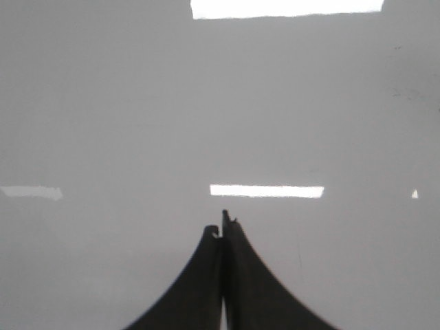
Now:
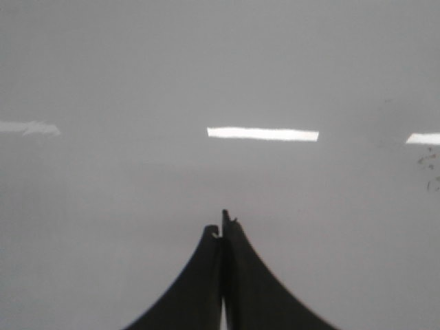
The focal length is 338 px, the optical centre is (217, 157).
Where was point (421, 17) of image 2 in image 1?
out of view
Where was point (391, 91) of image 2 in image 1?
[400, 38]
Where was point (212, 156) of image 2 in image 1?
[210, 110]
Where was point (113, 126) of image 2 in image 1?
[102, 84]
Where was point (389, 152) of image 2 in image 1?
[406, 98]
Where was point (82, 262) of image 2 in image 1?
[61, 235]
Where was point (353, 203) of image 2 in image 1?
[372, 154]
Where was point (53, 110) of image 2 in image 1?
[40, 70]
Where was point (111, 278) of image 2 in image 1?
[94, 253]
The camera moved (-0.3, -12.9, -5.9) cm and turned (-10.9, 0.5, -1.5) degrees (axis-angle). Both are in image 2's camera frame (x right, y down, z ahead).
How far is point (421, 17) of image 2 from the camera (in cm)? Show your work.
Match in image 1: out of view, so can't triangulate
Depth by eye ~ 44.3 cm
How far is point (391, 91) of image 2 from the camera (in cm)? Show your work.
Match in image 1: (400, 38)
Lens distortion: small
Without the rotation = (400, 38) rotated by (10.9, -0.5, 1.5) degrees = (417, -34)
Disparity in y = -34 - 91 = -125 px
Pixels from centre = -34 - 157 = -191 px
Depth = (focal length * move down - pixels from centre * move ahead) / disparity = (338 * (-12.9) - (-191) * (-5.9)) / (-125) = (-4360.2 - 1126.9) / (-125) = -5487.1 / (-125) = 43.9 cm
